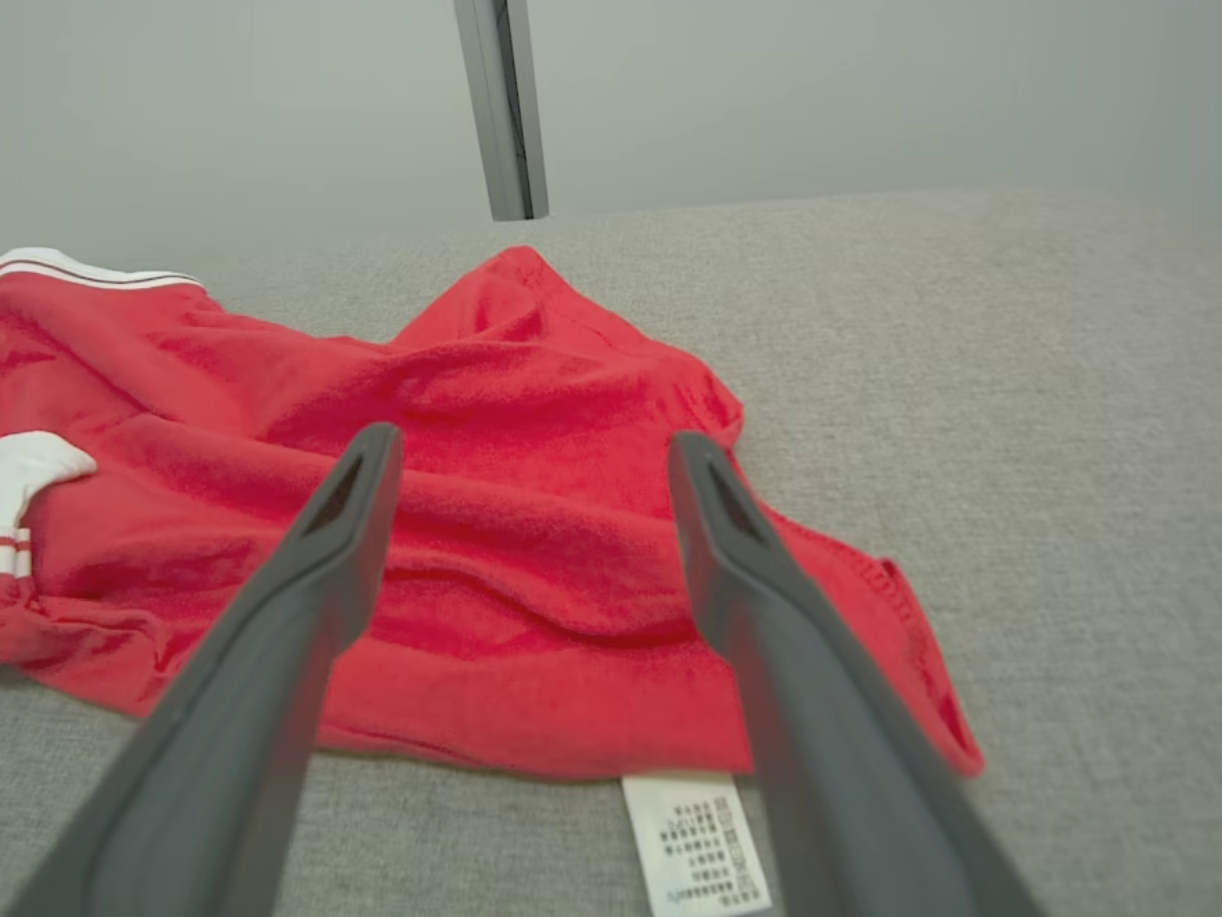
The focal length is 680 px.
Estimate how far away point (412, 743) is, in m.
0.158
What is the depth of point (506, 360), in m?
0.240
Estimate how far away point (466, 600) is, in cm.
18.1
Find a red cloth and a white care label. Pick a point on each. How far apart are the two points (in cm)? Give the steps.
Red cloth: pixel (491, 529), depth ≈ 18.2 cm
White care label: pixel (696, 840), depth ≈ 14.5 cm
Difference in the image plane ≈ 7.7 cm
Depth difference = 18.2 − 14.5 = 3.7 cm
Total distance = √(difference in the image plane² + depth difference²) = √(7.7² + 3.7²) = 8.5 cm
